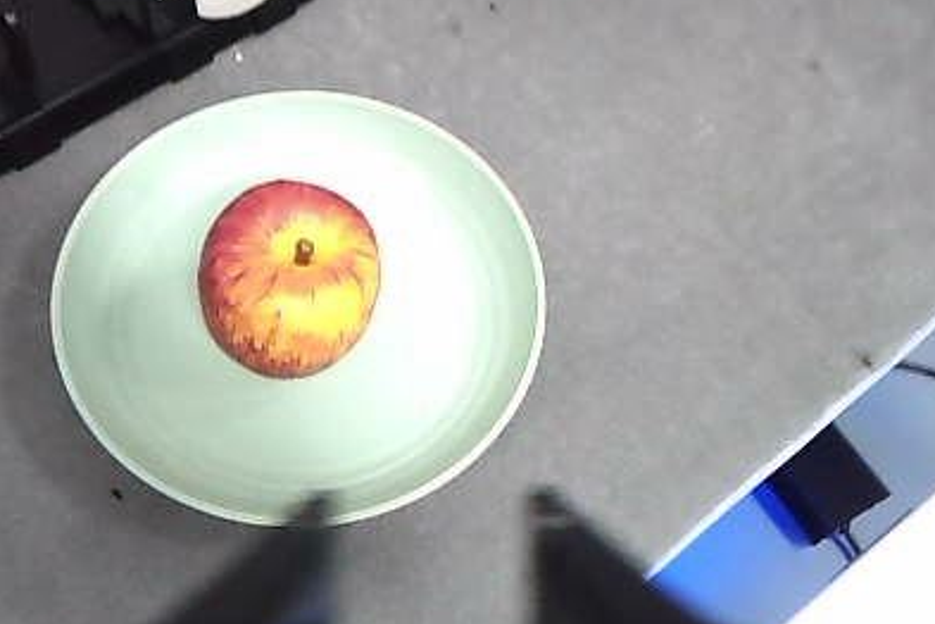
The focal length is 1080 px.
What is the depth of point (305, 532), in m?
0.115
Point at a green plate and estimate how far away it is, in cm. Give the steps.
Pixel: (374, 429)
Opposite edges: (53, 308), (543, 308)
Span in the image = 543 - 53 = 490 px
Real span ≈ 19.8 cm
Depth = focal length * real span / span in the image = 1080 * 19.8 / 490 = 43.6 cm
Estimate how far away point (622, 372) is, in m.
0.462
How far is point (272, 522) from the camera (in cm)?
40.4
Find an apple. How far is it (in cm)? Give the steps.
Pixel: (289, 270)
Opposite edges: (289, 182), (289, 377)
Span in the image = 377 - 182 = 195 px
Real span ≈ 7.5 cm
Depth = focal length * real span / span in the image = 1080 * 7.5 / 195 = 41.5 cm
